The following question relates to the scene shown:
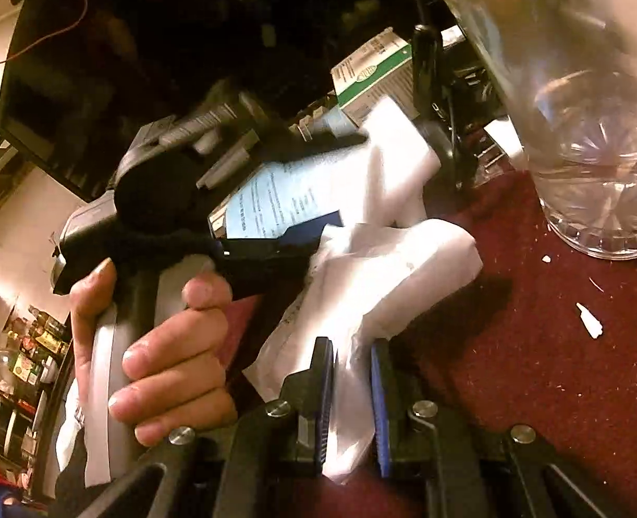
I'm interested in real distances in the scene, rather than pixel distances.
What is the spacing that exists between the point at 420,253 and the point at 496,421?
0.230ft

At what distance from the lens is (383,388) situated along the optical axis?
85mm

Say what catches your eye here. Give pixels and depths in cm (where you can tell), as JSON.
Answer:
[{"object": "red mat", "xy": [590, 407], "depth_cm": 6.8}, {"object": "crumpled white plastic bag", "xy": [380, 286], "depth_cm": 12.3}, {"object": "clear glass jug", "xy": [609, 160]}]

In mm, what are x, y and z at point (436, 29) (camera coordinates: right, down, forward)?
(62, -130, 138)

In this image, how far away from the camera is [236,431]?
71mm

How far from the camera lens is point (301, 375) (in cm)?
9.9

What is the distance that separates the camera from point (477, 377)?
105 mm

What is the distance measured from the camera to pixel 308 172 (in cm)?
26.2

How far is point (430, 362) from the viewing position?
0.404 feet

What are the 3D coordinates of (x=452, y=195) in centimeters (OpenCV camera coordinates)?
(7.5, -3.6, 16.7)

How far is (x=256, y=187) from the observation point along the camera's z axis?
0.307m

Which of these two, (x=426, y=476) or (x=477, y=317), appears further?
(x=477, y=317)

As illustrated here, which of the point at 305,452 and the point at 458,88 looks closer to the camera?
the point at 305,452

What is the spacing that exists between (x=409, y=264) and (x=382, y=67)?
0.496 ft

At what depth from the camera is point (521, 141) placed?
0.097 meters

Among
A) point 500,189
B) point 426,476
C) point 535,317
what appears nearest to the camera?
point 426,476

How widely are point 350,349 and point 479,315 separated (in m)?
0.056

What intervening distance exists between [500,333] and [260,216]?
0.226 metres
